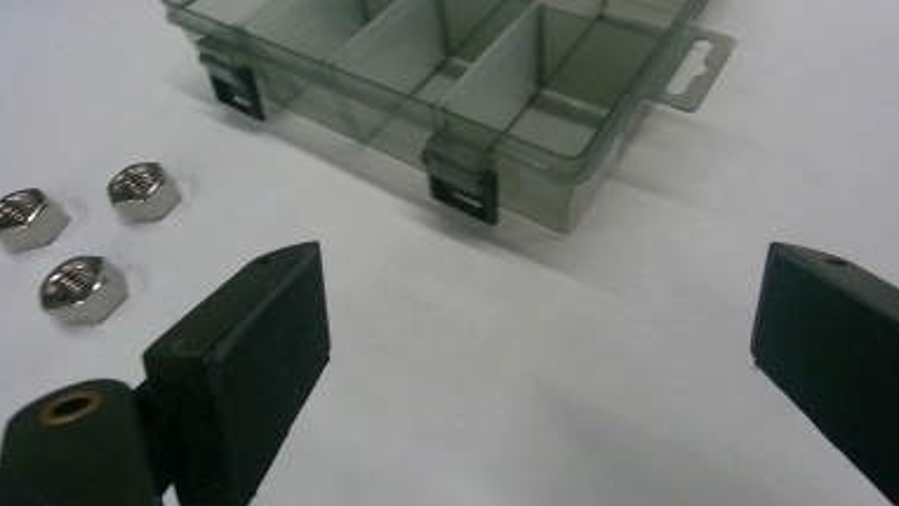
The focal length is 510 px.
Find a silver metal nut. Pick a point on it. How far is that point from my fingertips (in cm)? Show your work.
Where the fingertips would meet: at (531, 274), depth ≈ 11.2 cm
Silver metal nut: at (144, 191), depth ≈ 19.2 cm
Ahead = object depth − fingertip depth = 19.2 − 11.2 = 8.0 cm
Right of the fingertips ≈ -14.0 cm
Down from the fingertips ≈ -2.6 cm
Straight-line distance = √(ahead² + right² + down²) = √(8.0² + (-14.0)² + (-2.6)²) = 16.3 cm
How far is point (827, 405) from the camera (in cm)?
7.8
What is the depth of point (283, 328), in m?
0.08
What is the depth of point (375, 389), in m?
0.15
